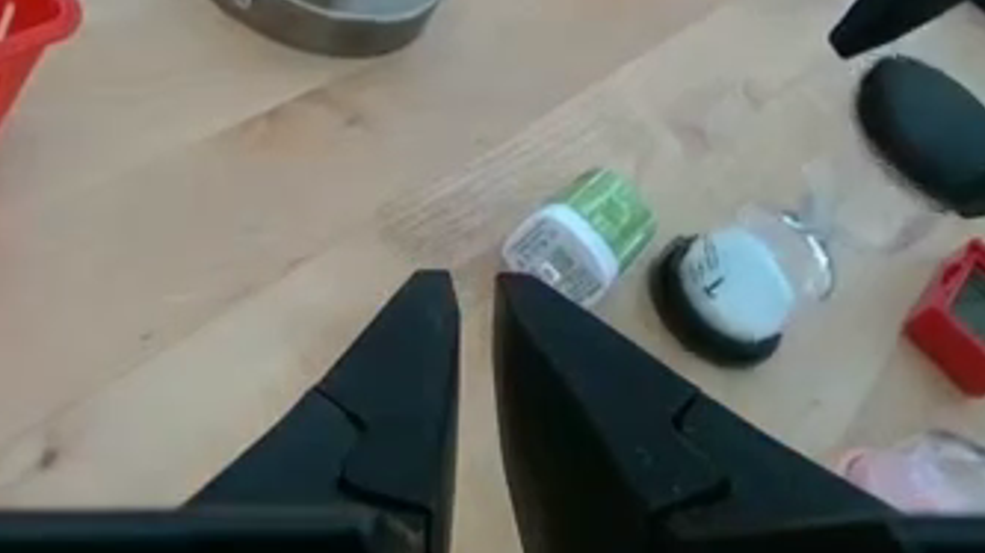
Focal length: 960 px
Getting the TCP in line with the red clock seen at [971, 320] takes twenty centimetres to the right and twelve centimetres down.
In this image, the depth of the red clock seen at [971, 320] is roughly thirty-four centimetres.
